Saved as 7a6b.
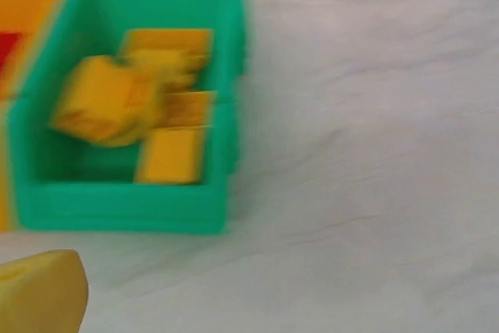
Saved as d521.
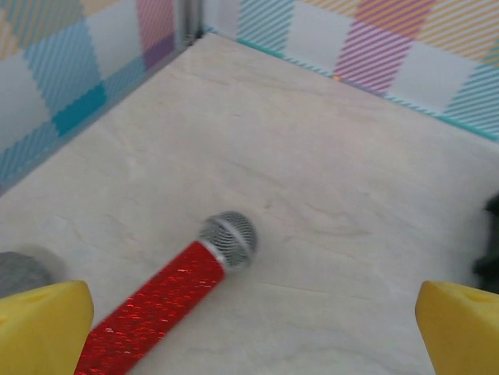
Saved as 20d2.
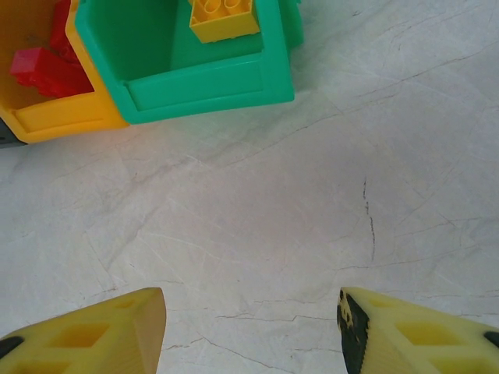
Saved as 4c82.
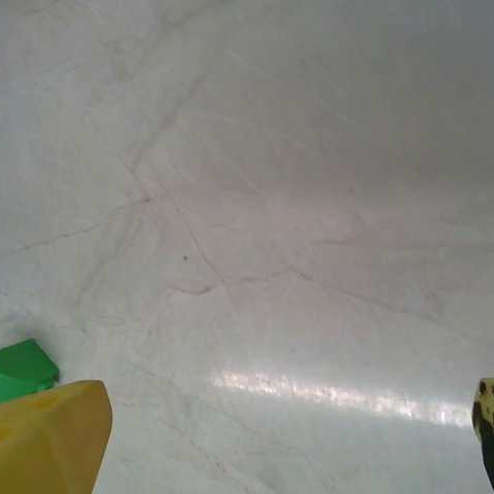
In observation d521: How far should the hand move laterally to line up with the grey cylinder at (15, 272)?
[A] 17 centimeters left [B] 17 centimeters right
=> [A]
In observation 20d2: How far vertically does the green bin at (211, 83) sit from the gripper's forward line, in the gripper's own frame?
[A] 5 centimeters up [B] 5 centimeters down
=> [A]
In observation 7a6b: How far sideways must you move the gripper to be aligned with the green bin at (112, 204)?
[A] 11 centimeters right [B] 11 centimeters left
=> [B]
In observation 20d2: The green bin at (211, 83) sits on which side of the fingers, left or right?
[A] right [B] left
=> [B]
